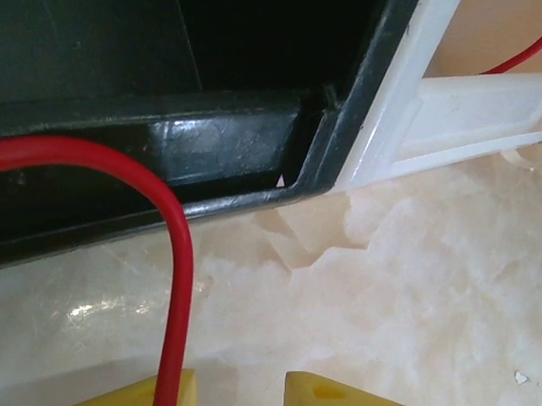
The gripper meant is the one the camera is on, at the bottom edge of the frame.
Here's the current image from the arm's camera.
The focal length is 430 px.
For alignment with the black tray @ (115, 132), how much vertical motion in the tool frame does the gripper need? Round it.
2 inches up
